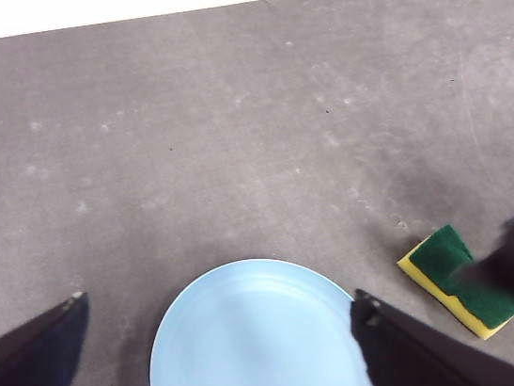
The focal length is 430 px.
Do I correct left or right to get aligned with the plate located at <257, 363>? Right.
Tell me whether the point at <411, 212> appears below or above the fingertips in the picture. Above.
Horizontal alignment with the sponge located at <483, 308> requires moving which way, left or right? Right.
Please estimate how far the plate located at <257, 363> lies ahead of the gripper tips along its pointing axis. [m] 0.193 m.
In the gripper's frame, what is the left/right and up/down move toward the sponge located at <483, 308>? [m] Right by 0.245 m / down by 0.146 m.
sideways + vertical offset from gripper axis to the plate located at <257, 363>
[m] Right by 0.033 m / down by 0.179 m.
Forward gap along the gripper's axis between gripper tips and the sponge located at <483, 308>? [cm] 23.0 cm.
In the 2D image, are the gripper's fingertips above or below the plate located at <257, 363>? Above.
